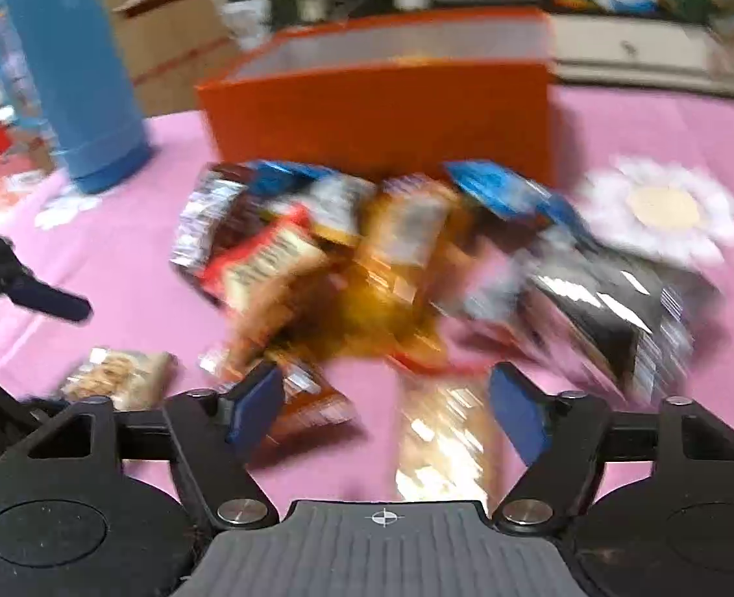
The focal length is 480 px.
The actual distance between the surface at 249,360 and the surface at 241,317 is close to 0.9in.
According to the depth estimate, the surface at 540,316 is 8.3in from the camera.
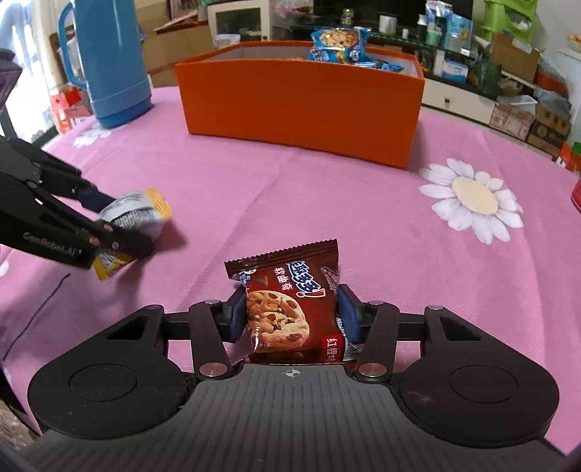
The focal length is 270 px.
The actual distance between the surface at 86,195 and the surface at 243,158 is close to 6.6in.
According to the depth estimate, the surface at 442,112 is 48.9in from the camera.
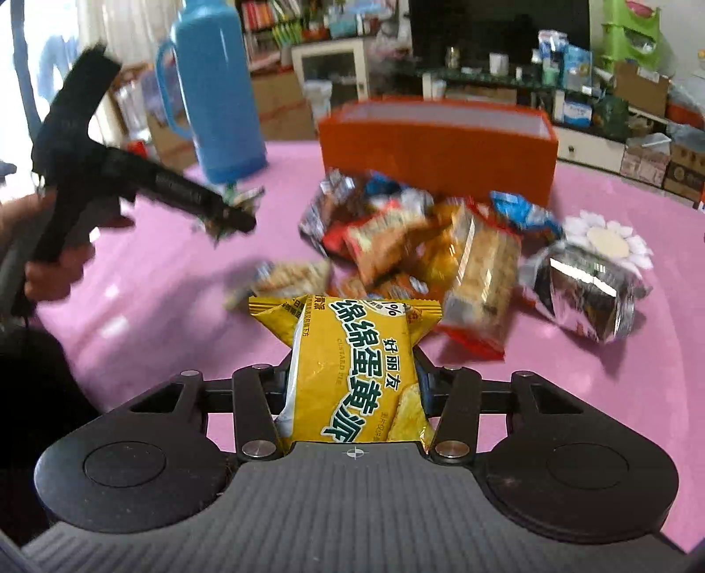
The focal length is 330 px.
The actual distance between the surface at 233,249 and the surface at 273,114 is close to 55.1in.
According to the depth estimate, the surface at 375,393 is 3.7in from the camera.
